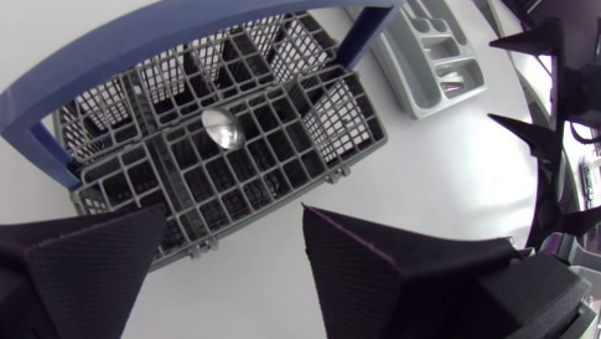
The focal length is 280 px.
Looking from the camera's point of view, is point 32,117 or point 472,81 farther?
point 472,81

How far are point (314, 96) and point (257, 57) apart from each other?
0.051 metres

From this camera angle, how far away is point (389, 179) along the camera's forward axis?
1.173 ft

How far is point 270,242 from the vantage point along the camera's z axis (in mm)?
286

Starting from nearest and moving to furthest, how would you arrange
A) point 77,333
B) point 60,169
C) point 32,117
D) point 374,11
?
point 77,333 → point 32,117 → point 60,169 → point 374,11

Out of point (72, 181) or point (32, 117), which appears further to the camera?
point (72, 181)

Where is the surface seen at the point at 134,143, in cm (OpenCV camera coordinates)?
(-9.9, -1.4, 14.7)

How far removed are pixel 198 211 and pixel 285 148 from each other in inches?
2.77

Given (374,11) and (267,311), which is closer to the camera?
(374,11)

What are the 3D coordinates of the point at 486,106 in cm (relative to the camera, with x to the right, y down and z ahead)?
(41.2, -12.0, 50.5)

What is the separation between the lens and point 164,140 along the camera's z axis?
0.153 metres

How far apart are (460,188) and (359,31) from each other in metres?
0.347

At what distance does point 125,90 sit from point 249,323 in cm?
24.7

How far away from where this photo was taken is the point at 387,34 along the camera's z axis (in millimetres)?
422

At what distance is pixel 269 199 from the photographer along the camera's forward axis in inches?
6.83

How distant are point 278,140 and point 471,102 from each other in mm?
480

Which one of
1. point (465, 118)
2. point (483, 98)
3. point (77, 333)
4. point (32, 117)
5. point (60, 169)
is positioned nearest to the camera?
point (77, 333)

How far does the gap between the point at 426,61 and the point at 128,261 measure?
449 mm

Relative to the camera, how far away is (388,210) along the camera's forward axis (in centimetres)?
34.7

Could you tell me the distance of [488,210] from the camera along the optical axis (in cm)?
43.3

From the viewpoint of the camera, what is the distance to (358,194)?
13.19 inches

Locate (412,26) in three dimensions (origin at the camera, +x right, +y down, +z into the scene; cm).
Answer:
(19.0, -22.0, 38.9)

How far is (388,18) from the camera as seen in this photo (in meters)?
0.155
